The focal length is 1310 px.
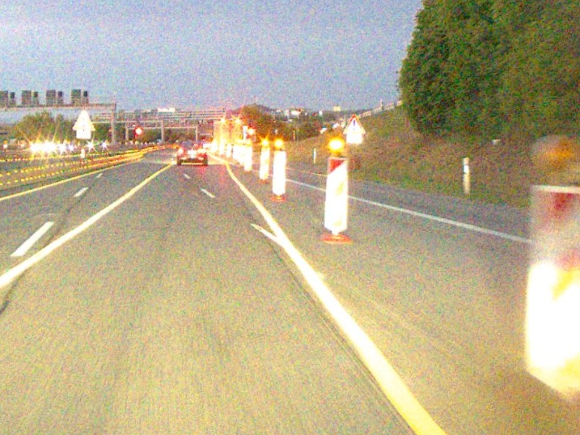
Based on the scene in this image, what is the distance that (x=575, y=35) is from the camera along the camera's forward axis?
157 feet

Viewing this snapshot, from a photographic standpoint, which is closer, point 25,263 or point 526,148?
point 25,263

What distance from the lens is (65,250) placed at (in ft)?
58.1

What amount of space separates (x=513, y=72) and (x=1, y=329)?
135ft

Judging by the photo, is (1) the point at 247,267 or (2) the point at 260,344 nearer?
(2) the point at 260,344

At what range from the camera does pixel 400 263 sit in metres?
16.6

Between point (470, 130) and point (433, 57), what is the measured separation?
7.30 m

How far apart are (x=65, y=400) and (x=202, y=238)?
1270 centimetres

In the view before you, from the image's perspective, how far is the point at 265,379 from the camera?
836cm

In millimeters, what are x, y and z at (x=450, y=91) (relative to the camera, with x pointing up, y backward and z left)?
(5389, -58916, -7199)

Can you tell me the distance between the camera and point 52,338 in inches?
393

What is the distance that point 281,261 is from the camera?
1674cm

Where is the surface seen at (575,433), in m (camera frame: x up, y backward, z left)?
(-1.10, -7.21, -1.53)

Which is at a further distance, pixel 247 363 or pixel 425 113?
pixel 425 113

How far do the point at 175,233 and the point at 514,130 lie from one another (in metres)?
33.7

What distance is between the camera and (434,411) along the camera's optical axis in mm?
7610

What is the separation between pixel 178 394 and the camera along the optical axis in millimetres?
7918

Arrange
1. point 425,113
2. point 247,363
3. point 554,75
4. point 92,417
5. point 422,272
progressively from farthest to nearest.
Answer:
point 425,113, point 554,75, point 422,272, point 247,363, point 92,417

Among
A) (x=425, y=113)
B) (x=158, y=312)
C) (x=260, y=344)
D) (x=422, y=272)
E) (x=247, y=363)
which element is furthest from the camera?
(x=425, y=113)

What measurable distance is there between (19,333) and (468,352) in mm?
3460

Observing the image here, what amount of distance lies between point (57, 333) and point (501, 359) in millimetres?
3394

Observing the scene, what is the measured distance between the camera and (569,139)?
45018 millimetres

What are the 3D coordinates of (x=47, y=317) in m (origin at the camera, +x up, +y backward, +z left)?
(-0.82, -11.11, 2.07)
